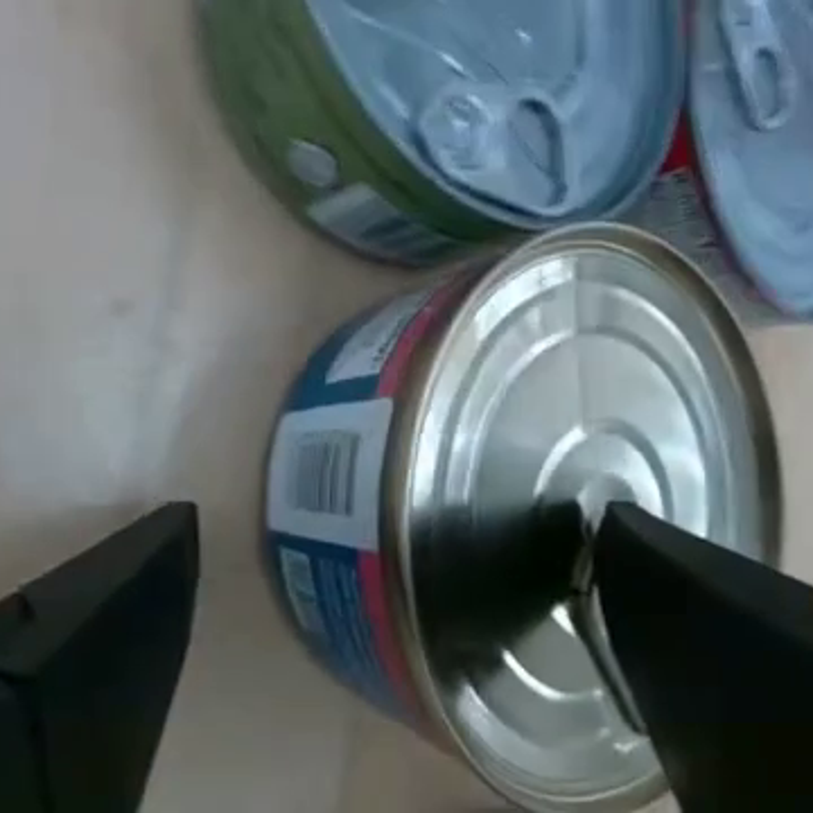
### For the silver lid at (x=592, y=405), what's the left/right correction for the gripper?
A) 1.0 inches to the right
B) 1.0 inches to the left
A

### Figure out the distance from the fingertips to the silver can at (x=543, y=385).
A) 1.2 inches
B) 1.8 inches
A

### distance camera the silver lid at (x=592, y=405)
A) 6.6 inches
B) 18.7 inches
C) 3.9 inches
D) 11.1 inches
C

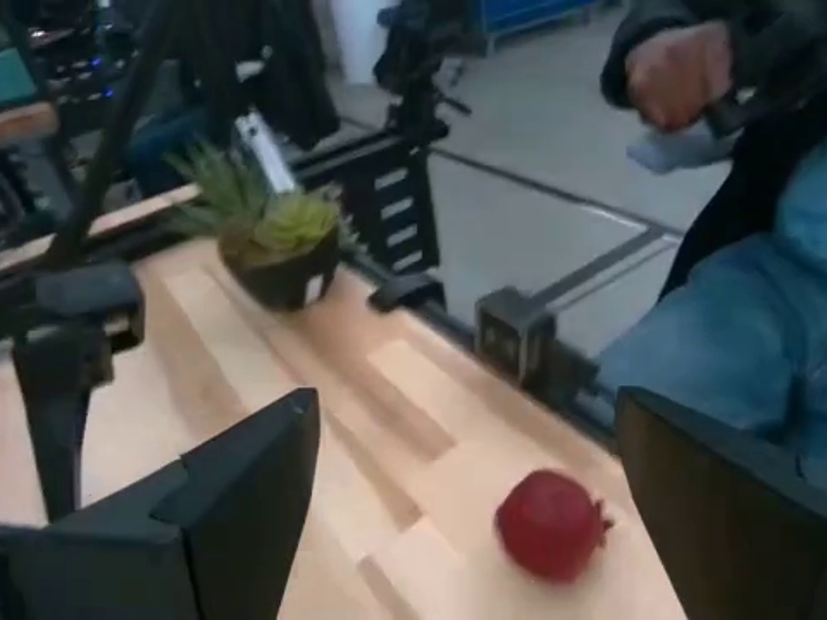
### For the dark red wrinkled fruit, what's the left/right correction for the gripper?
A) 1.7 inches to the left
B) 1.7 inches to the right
B

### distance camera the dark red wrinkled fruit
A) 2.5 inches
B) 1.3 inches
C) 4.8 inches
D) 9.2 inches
D

